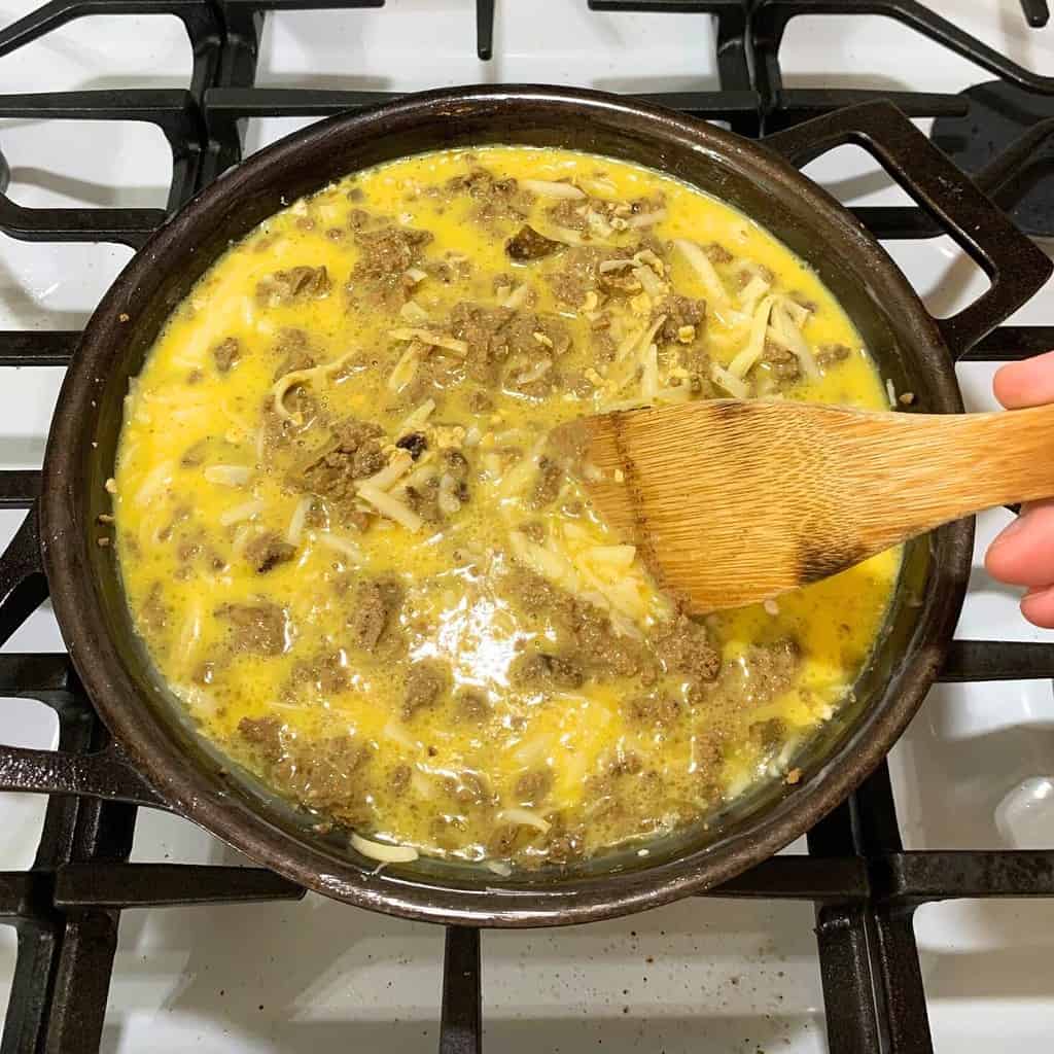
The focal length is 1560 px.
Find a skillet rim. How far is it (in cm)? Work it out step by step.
Position in the image: (432, 894)
Opposite edges: (46, 547), (970, 560)
Apparent span = √((970 - 46)² + (560 - 547)²) = 924 px
True span ≈ 26.0 cm
Depth = focal length × true span / apparent span = 1560 × 26.0 / 924 = 43.9 cm
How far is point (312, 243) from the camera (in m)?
0.53
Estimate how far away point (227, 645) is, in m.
0.47
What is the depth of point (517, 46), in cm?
62.0
